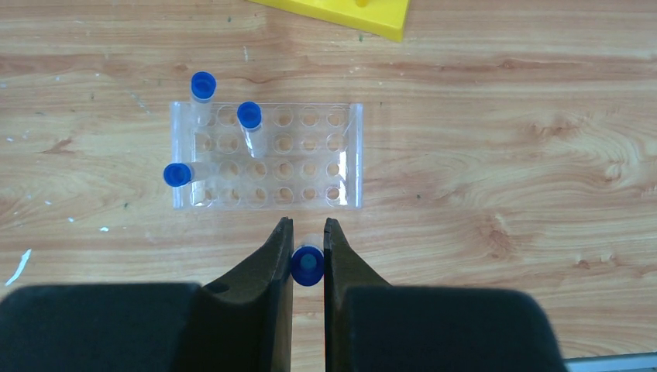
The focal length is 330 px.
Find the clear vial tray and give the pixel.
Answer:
(310, 155)

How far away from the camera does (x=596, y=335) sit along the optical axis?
0.294 m

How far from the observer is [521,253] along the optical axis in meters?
0.285

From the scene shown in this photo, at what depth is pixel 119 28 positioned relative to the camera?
0.828ft

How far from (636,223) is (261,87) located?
13.50 inches

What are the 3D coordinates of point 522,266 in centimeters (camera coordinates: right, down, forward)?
(17.0, 7.2, 28.6)

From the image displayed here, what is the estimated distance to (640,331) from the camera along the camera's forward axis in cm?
29.7

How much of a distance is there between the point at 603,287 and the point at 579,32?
222 mm

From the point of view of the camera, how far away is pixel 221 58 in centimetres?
25.9

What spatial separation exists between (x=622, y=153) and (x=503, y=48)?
0.139 m

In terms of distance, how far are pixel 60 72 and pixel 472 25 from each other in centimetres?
32.6

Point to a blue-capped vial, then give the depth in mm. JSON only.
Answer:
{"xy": [307, 265], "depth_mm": 118}

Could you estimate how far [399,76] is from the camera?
0.268 m

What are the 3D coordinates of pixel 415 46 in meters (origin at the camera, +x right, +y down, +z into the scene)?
(0.073, -0.111, 0.267)

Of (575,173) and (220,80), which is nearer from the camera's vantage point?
(220,80)

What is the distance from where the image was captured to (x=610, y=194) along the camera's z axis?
0.940 ft

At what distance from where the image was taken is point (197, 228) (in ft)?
0.872

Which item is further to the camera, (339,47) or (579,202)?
(579,202)
